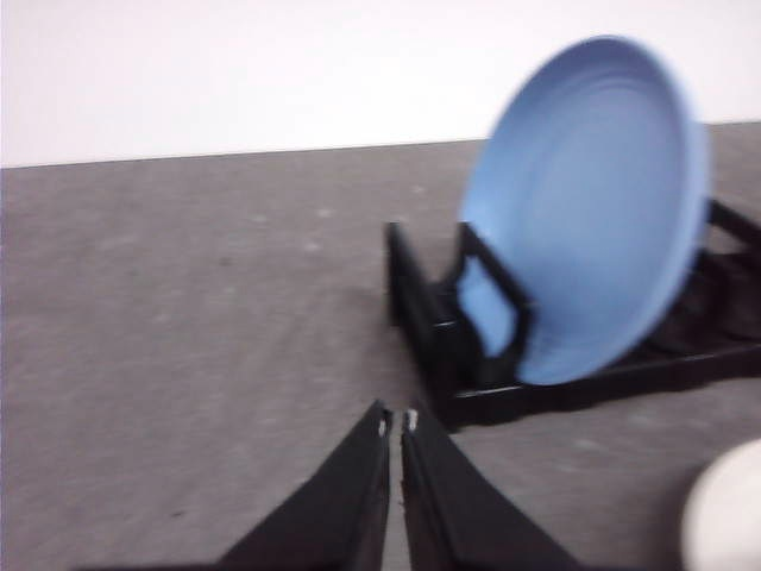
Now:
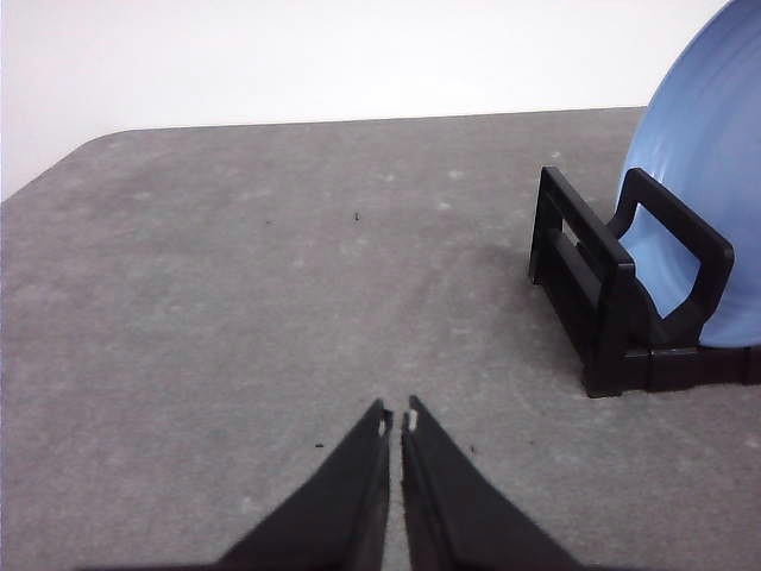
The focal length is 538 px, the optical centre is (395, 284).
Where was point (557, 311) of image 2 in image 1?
[409, 352]
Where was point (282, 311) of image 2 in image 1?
[143, 372]
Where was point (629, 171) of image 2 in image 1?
[460, 225]
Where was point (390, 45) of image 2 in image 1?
[258, 82]
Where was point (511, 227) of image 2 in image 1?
[375, 268]
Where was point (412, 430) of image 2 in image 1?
on the gripper
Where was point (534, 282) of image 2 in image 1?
[392, 324]
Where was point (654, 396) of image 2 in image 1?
[487, 430]
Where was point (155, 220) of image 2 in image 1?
[6, 277]
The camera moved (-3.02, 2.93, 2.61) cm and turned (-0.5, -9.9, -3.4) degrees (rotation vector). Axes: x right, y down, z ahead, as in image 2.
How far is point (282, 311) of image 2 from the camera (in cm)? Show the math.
In image 1: (143, 372)
Lens distortion: small
Without the rotation = (143, 372) rotated by (0.5, 9.9, 3.4) degrees = (245, 350)
Shift in y = 350 - 311 = 39 px
Pixels from centre = 350 - 284 = 66 px
Depth = (focal length * move down - pixels from centre * move ahead) / shift = (538 * 2.93 - 66 * 2.61) / 39 = (1576.34 - 172.26) / 39 = 1404.08 / 39 = 36.0 cm
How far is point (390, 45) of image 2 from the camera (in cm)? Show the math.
In image 1: (258, 82)
Lens distortion: small
Without the rotation = (258, 82) rotated by (0.5, 9.9, 3.4) degrees = (365, 77)
Shift in y = 77 - 45 = 32 px
Pixels from centre = 77 - 284 = -207 px
Depth = (focal length * move down - pixels from centre * move ahead) / shift = (538 * 2.93 - (-207) * 2.61) / 32 = (1576.34 - (-540.27)) / 32 = 2116.61 / 32 = 66.1 cm
